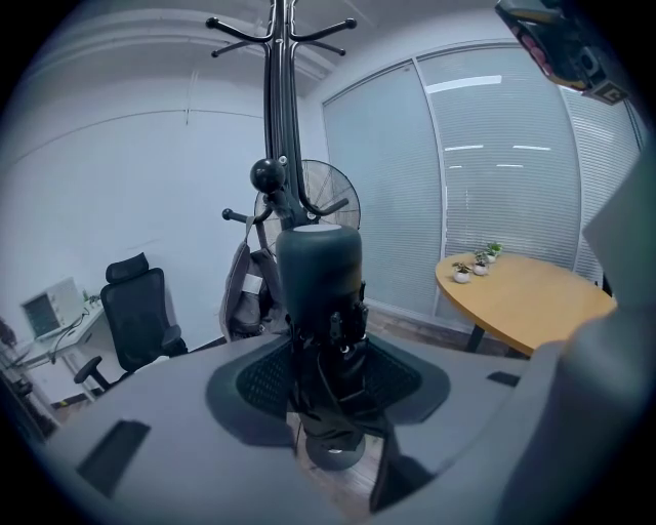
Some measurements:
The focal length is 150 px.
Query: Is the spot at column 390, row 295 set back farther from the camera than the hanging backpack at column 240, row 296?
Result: yes
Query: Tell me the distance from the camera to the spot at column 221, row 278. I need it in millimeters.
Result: 1174 mm
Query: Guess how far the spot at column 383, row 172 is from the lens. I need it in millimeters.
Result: 1198 mm
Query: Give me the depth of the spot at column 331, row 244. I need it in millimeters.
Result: 77 mm
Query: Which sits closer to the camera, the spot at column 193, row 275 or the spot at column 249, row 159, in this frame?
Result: the spot at column 193, row 275
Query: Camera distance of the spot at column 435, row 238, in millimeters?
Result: 1074 mm
